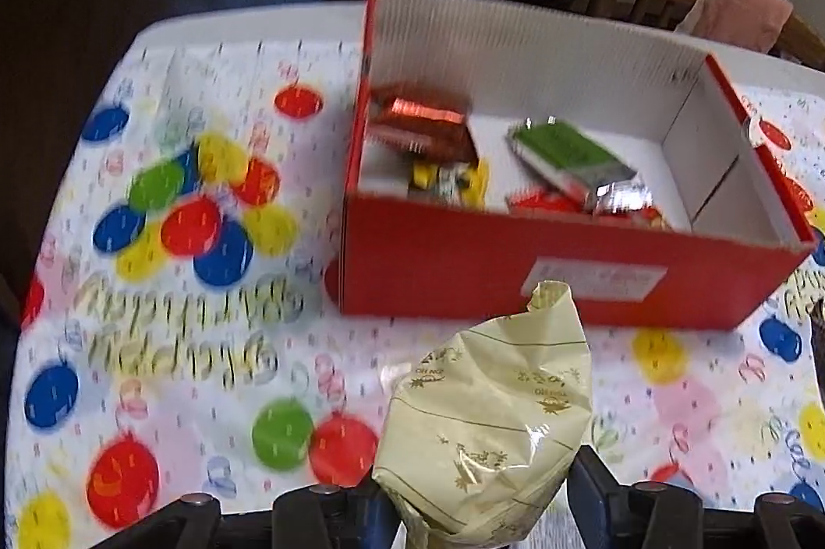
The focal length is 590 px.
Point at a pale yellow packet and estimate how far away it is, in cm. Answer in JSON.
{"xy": [486, 423], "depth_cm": 13.5}
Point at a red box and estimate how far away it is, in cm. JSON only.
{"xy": [642, 93], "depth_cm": 46.4}
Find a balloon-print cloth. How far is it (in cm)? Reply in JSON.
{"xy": [188, 353], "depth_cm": 30.9}
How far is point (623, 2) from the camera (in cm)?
88.4
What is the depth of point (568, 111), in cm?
47.8
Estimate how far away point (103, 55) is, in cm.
148.4
